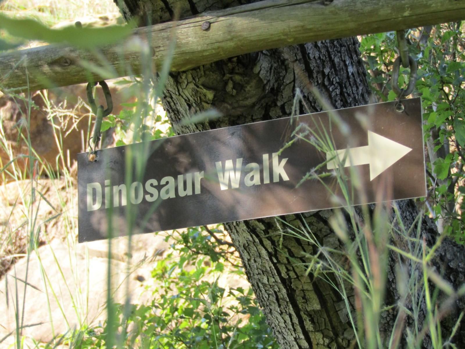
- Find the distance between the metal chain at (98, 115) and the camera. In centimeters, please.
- 97.5 centimeters
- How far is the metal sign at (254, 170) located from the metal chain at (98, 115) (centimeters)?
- 23.6 centimeters
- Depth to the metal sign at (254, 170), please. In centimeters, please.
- 92.4 centimeters
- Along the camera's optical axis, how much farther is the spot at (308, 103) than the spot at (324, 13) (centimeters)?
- 13.7 centimeters
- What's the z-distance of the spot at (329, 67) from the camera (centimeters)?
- 102.4 centimeters
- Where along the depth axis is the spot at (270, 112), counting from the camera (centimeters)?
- 99.0 centimeters
